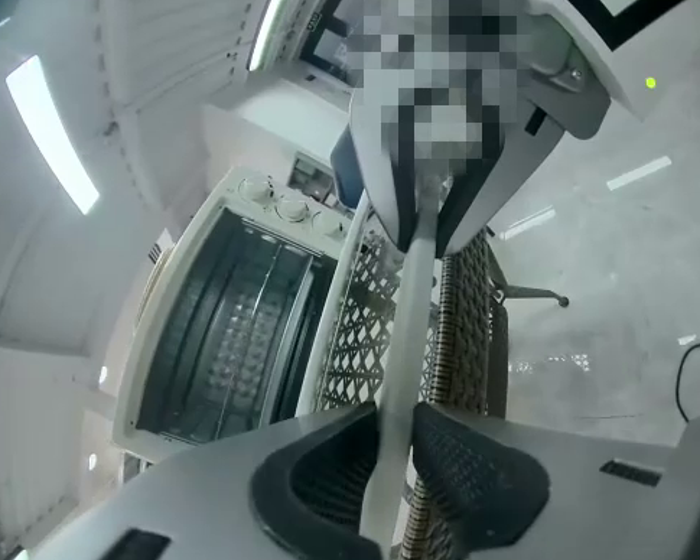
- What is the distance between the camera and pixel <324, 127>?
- That's 316.4 cm.
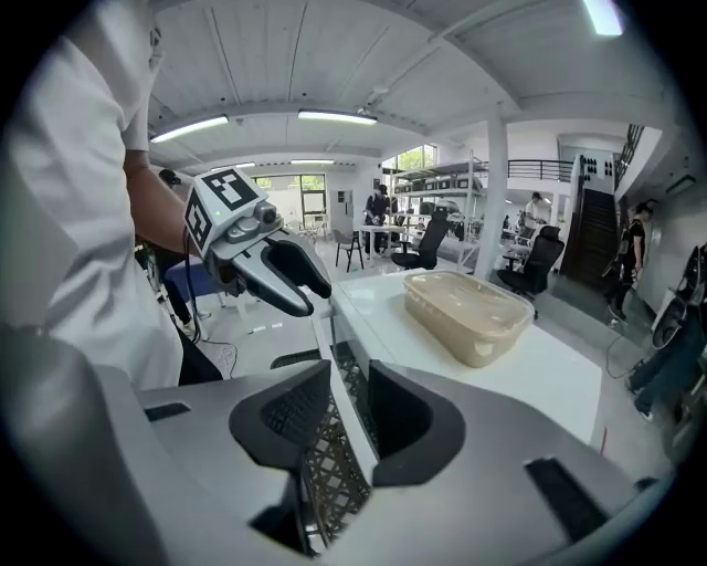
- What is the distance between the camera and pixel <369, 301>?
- That's 28.7 cm.
